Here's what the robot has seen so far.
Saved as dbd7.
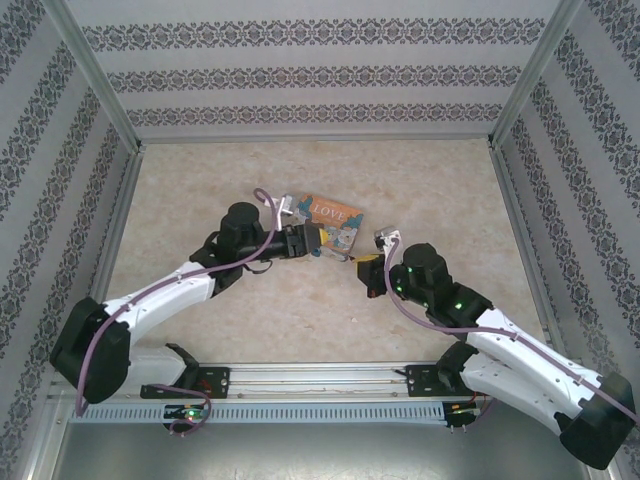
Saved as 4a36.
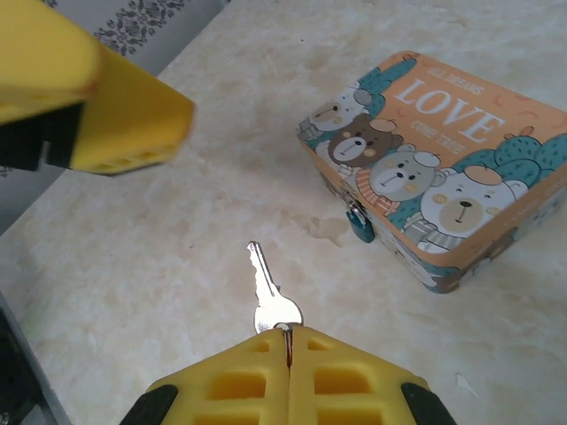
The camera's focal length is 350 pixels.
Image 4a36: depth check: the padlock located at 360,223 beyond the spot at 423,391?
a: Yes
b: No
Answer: a
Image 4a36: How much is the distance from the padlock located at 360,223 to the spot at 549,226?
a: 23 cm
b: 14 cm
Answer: b
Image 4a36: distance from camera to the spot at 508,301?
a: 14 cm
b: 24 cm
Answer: b
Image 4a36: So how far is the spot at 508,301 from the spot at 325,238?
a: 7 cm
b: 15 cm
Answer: b
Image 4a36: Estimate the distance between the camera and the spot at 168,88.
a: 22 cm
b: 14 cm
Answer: b
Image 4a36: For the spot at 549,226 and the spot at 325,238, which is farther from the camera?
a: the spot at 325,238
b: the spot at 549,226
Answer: a
